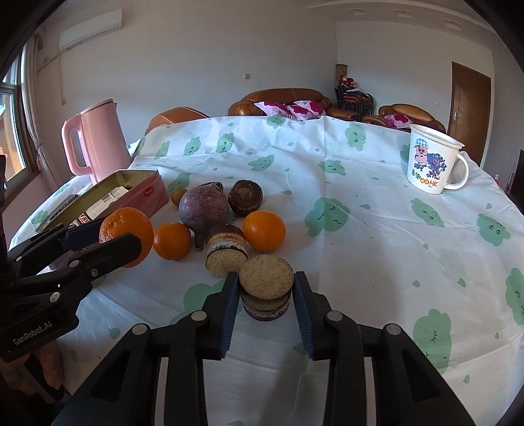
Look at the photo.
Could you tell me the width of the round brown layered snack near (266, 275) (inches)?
about 1.2 in
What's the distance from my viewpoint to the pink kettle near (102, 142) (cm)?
about 36.1 cm
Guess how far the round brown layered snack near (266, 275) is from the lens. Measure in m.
about 0.115 m
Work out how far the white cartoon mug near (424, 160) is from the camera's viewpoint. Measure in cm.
about 22.4 cm
